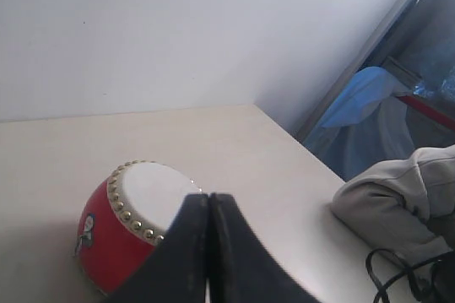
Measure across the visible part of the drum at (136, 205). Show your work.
Physical size ≈ 13.6 cm
Opposite edges: (83, 267), (170, 168)
Size in the image = √((170 - 83)² + (267 - 168)²) = 132 px
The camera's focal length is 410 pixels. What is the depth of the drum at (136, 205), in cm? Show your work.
Depth = focal length × physical size / size in the image = 410 × 13.6 / 132 = 42.2 cm
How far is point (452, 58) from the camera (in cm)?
274.2
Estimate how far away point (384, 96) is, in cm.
184.1
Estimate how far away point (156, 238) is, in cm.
38.7
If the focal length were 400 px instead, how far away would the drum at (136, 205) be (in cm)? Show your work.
Depth = focal length × physical size / size in the image = 400 × 13.6 / 132 = 41.2 cm
